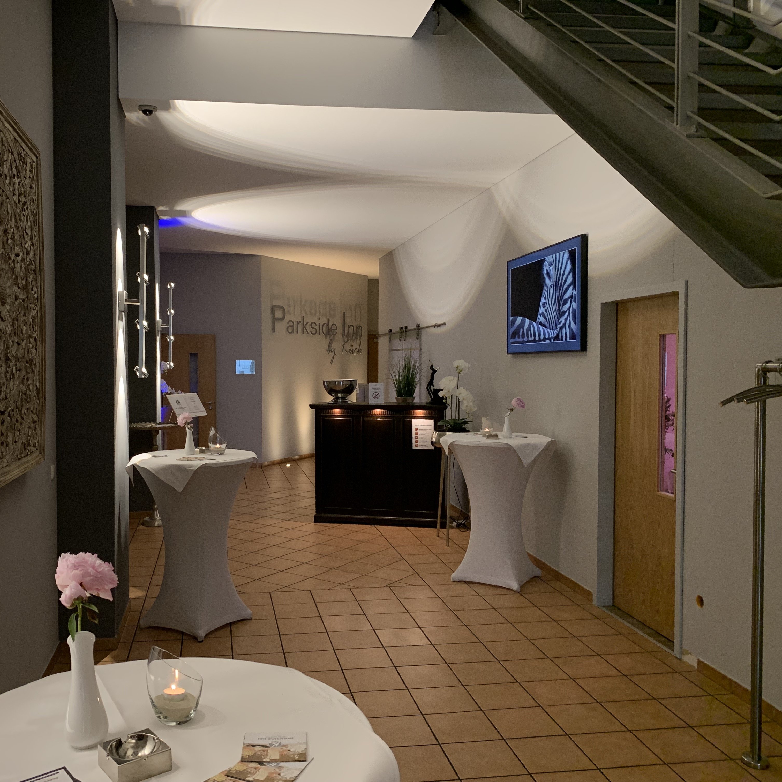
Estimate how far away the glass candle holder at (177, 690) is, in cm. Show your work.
Edge pixels: (169, 652), (169, 725)
Real size ~ 12.3 cm
Size in pixels = 725 - 652 = 73 px
Focal length ~ 780 px
Depth = focal length * real size / size in pixels = 780 * 12.3 / 73 = 131.4 cm
